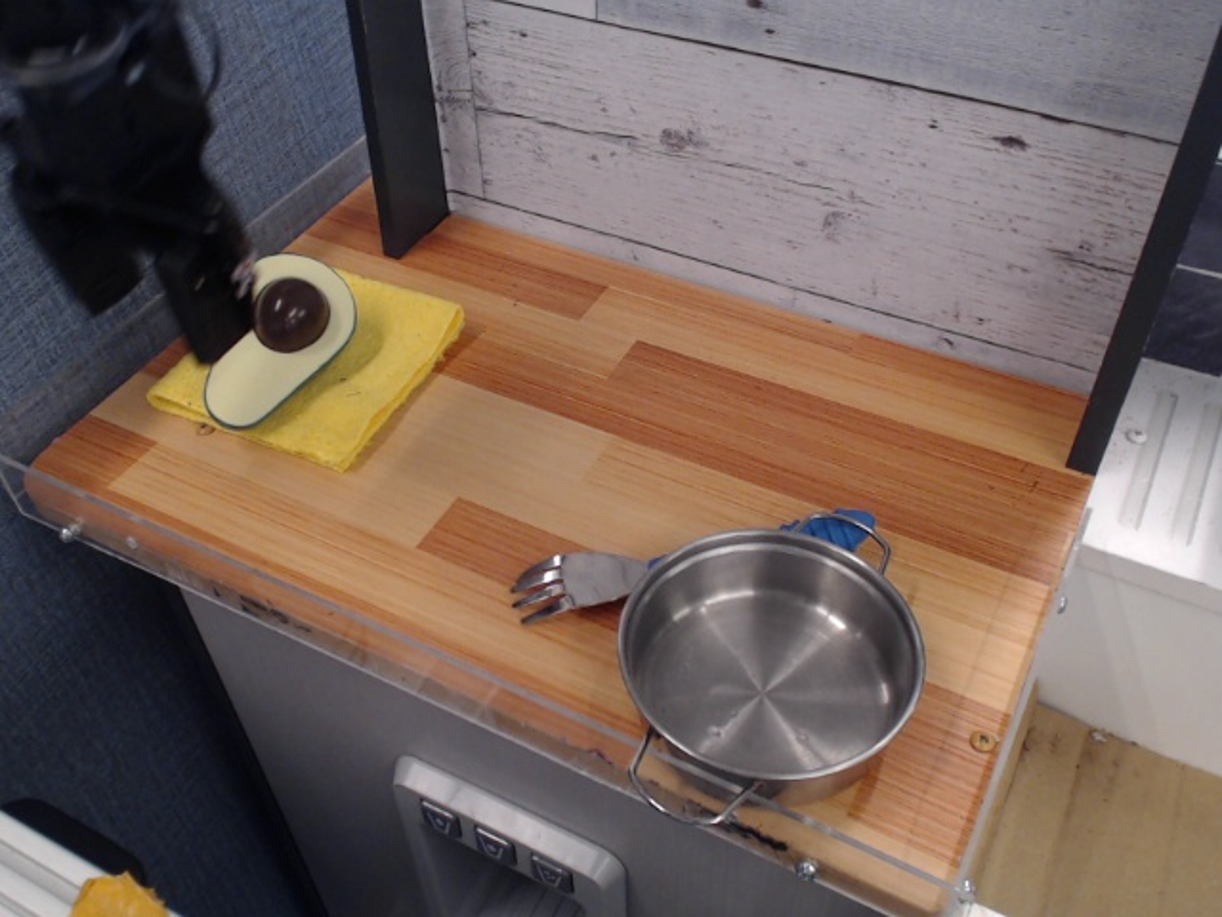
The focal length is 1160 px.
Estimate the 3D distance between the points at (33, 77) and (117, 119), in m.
0.029
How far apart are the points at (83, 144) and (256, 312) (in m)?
0.081
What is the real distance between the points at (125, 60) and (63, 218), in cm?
7.7
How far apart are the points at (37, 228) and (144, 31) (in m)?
0.088
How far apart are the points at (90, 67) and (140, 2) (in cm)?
3.5
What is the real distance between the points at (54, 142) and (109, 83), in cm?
2.8
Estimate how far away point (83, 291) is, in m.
0.411
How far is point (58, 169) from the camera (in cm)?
35.8
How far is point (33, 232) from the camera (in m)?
0.392
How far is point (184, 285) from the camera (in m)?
0.362
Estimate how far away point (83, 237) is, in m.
0.403
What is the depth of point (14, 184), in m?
0.383
